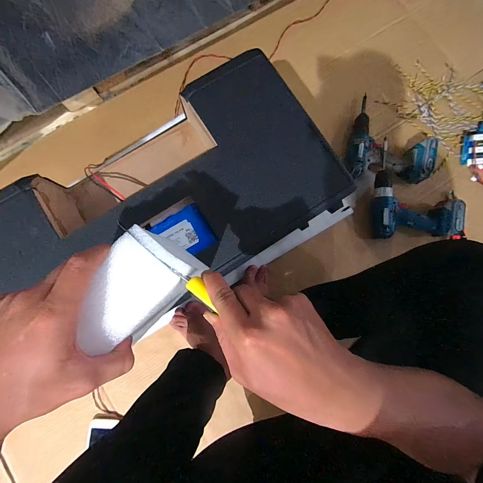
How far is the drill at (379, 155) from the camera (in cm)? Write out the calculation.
Endpoints: (347, 140), (438, 140)
Physical size ≈ 25.5 cm
Size in the image = 438 − 347 = 91 px
Focal length ≈ 230 px
Depth = focal length × physical size ÷ size in the image = 230 × 25.5 ÷ 91 = 64.5 cm
